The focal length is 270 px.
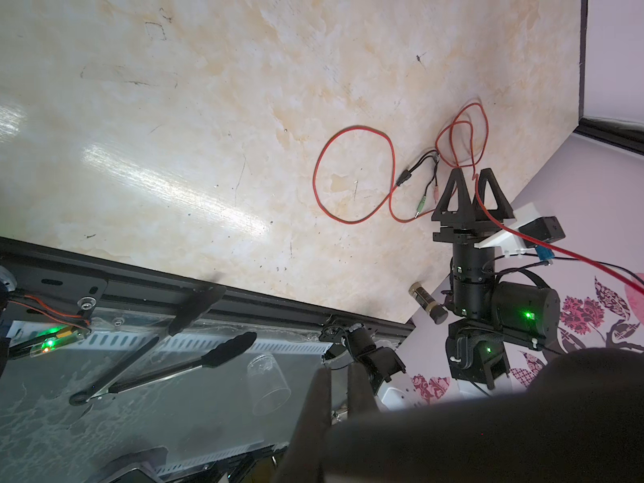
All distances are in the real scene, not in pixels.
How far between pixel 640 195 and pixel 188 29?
0.971m

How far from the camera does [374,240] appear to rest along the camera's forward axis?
53.2 cm

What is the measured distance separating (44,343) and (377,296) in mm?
564

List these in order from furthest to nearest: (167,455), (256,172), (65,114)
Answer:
(167,455)
(256,172)
(65,114)

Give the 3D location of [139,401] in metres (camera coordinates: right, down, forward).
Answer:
(-0.300, 0.246, 0.475)

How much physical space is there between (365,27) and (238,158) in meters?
0.204

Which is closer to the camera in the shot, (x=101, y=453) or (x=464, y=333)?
(x=464, y=333)

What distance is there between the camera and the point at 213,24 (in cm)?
24.4

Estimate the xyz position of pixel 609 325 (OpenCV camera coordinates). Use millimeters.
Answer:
(667, 181, 596)

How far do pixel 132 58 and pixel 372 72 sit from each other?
254mm

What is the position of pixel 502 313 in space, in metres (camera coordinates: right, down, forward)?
(0.242, 0.089, 0.351)

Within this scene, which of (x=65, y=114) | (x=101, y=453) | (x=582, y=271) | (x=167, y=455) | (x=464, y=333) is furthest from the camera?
(x=582, y=271)

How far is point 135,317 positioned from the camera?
377mm

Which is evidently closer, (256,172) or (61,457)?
(256,172)

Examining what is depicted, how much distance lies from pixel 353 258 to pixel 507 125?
16.07 inches

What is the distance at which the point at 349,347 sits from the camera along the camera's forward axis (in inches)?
25.39

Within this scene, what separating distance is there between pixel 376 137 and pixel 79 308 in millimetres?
423

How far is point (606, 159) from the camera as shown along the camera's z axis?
0.666 metres

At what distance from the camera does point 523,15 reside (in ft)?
1.286

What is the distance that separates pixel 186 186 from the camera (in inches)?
12.40

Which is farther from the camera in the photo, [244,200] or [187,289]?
[187,289]

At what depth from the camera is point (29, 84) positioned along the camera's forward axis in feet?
0.719

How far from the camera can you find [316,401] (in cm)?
7.8
